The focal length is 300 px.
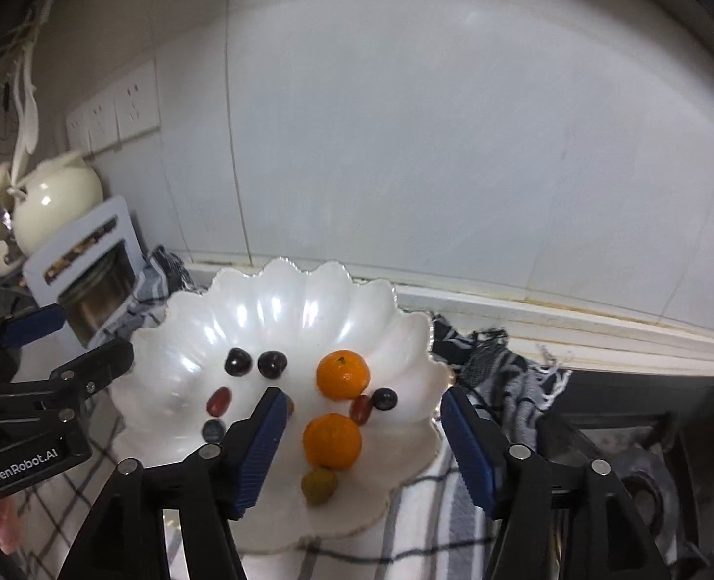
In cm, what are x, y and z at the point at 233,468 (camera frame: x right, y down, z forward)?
(-3.3, 4.6, 6.4)

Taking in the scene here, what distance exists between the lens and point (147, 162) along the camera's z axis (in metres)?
0.30

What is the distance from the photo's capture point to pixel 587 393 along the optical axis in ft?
0.81

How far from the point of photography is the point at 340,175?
0.935 ft

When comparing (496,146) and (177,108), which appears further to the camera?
(177,108)

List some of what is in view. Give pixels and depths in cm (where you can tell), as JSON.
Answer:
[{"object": "stove burner", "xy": [654, 487]}, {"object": "dark berry", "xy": [384, 399], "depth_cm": 23.8}, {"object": "bowl", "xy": [310, 320], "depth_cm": 32.3}, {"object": "small red fruit", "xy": [362, 408], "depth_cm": 24.0}]

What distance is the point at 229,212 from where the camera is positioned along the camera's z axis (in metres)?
0.33

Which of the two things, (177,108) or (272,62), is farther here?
(177,108)

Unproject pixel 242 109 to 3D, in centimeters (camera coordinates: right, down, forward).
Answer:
(-11.8, -18.7, 25.5)

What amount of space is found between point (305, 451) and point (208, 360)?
14.7cm

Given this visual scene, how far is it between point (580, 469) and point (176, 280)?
442 mm

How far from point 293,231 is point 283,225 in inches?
0.55

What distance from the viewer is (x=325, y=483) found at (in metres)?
0.17

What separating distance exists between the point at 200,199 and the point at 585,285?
480 millimetres

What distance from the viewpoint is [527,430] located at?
7.27 inches

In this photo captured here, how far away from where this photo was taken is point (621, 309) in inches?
11.33

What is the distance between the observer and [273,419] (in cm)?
9.3
